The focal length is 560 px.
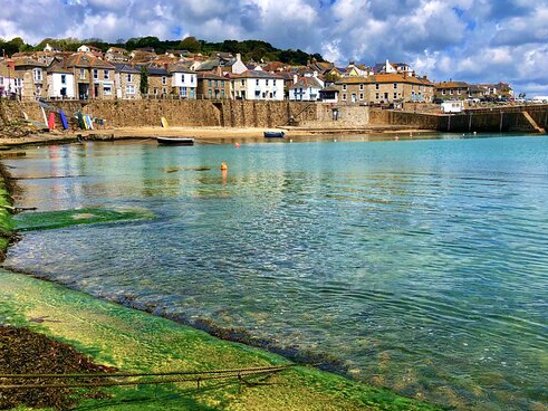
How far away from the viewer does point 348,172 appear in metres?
39.3

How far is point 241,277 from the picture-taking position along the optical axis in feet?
40.1

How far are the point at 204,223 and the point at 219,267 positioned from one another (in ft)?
19.5

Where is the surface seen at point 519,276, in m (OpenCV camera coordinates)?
(5.32, 1.54, 12.42)

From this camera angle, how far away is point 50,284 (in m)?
11.2

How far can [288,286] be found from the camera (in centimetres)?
1157

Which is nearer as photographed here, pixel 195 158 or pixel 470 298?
pixel 470 298

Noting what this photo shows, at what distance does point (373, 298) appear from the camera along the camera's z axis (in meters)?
10.8

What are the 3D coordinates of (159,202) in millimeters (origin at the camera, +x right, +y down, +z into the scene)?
(-4946, -120, 24089)

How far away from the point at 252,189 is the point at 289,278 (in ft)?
56.8

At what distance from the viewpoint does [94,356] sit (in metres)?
7.27

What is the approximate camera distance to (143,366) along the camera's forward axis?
7.10 m

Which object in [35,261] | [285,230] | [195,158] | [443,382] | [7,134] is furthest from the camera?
[7,134]

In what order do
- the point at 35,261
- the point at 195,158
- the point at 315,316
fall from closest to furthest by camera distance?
the point at 315,316 → the point at 35,261 → the point at 195,158

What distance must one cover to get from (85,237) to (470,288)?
1070 cm

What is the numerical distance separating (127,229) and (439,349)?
38.8 ft

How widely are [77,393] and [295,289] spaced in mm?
5942

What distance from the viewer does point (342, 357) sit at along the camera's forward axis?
7.96 meters

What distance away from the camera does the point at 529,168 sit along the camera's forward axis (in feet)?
138

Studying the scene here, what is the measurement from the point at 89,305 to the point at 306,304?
387 centimetres

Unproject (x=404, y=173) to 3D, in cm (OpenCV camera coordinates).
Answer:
(873, -213, 3801)

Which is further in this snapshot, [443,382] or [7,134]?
[7,134]
